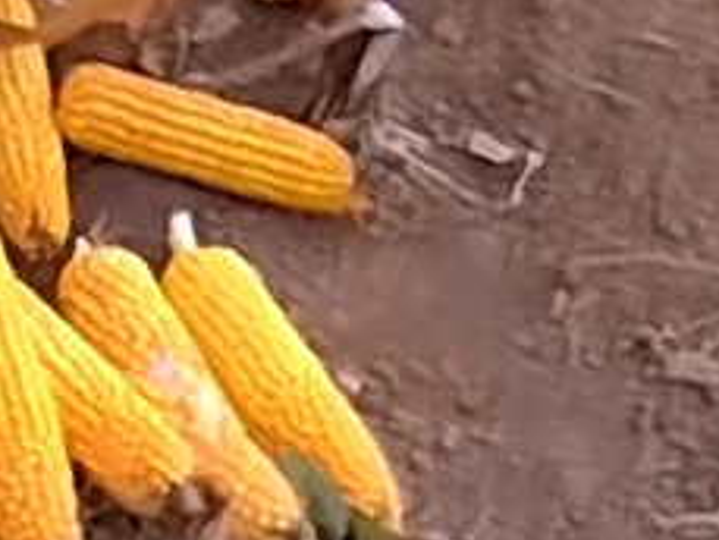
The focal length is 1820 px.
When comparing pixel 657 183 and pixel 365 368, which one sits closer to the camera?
pixel 365 368

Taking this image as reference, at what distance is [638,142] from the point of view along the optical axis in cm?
132.6

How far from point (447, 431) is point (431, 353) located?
0.074m

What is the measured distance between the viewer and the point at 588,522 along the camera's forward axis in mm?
1077

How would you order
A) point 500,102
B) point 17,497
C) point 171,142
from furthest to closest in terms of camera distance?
point 500,102 → point 171,142 → point 17,497

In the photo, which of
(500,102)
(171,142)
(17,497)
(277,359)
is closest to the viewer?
(17,497)

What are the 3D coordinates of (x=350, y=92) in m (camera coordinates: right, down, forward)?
(-0.007, -0.120, 1.233)

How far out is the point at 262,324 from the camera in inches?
42.67

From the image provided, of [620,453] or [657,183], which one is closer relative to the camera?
[620,453]

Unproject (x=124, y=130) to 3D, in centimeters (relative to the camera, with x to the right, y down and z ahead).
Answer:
(-15.5, -9.2, 119.2)

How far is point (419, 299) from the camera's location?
121.9 centimetres

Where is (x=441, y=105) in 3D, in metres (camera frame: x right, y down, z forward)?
(0.059, -0.121, 1.349)

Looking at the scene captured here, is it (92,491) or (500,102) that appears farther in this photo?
(500,102)

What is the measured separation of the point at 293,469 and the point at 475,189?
0.340 metres

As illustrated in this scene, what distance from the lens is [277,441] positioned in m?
1.025

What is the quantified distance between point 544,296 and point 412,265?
0.091 metres

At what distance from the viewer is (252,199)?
120.5cm

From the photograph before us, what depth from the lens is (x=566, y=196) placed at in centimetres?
128.8

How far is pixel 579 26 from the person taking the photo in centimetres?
140.6

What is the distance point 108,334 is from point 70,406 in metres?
0.084

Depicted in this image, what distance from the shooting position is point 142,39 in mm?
1310

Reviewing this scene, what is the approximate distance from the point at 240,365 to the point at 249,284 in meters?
0.073

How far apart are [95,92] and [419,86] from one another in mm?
273
